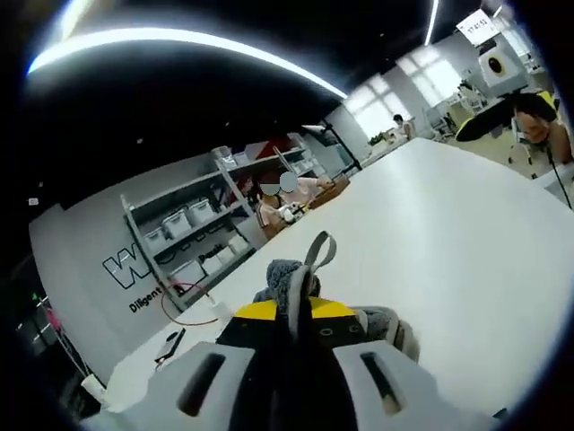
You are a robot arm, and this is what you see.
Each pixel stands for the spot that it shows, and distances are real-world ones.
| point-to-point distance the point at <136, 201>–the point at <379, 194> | 2.91 m |
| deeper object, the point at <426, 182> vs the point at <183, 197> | the point at <183, 197> |
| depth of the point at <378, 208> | 0.50 m |
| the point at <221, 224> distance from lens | 2.93 m |
